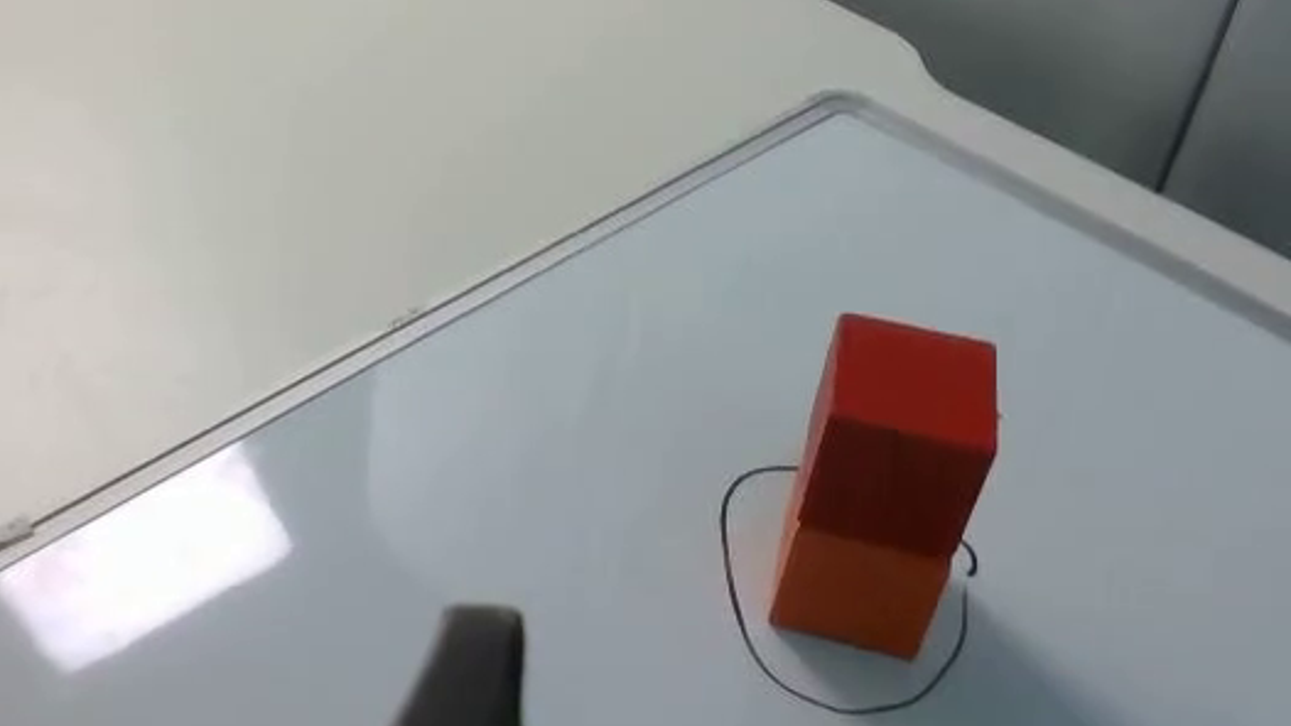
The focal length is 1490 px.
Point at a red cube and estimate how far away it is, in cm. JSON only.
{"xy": [901, 430], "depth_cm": 44.0}
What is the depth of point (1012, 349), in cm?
62.9
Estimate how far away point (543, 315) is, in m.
0.631
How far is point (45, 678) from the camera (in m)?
0.480
